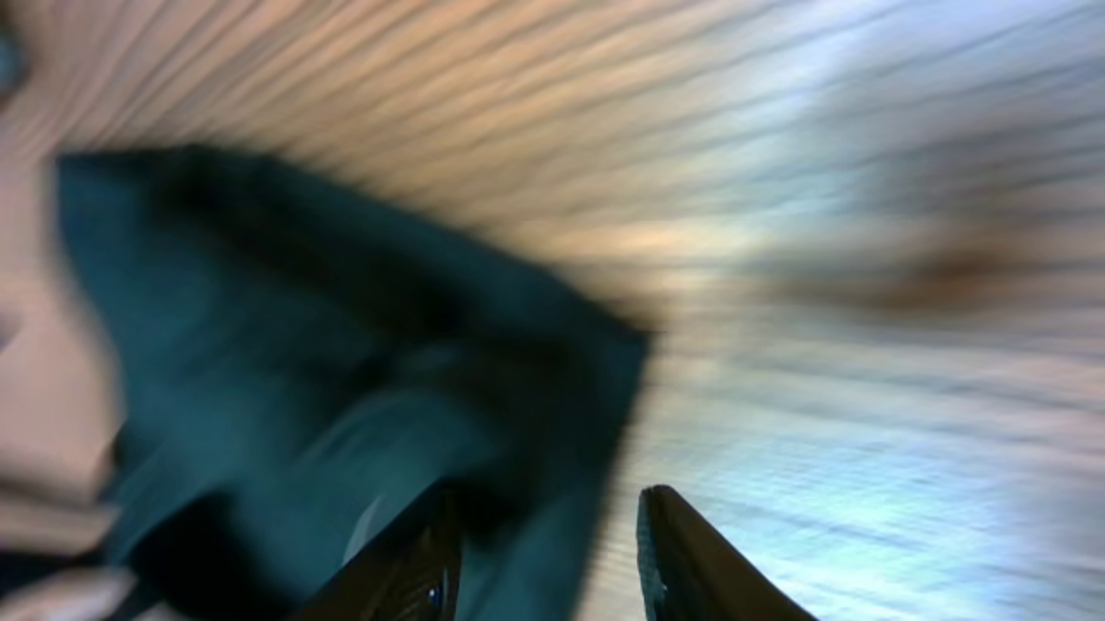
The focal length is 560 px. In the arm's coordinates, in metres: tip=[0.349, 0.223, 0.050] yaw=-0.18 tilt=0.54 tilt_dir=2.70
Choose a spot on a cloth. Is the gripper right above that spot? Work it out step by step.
Cloth: pixel (363, 363)
Going straight down, the gripper lands at: (663, 387)
Offset right in the image ≈ -0.091 m
Offset up in the image ≈ -0.006 m (measured parallel to the ground, though from here the point appears above the landing spot)
Image right, in the arm's axes = (cos(yaw), sin(yaw)) = (cos(-0.18), sin(-0.18)) = (0.984, -0.179)
Image up, in the arm's axes = (-sin(yaw), cos(yaw)) = (0.179, 0.984)
Move = offset right × image right + offset up × image up = -0.091 × (0.984, -0.179) + (-0.006) × (0.179, 0.984) = (-0.091, 0.010) m
Goal = tip + move = (0.349, 0.223) + (-0.091, 0.010) = (0.258, 0.233) m
Length of the move = √((-0.091)² + 0.010²) = 0.092 m
Lined up (within 0.02 m)? 0.092 ≥ 0.02, so no
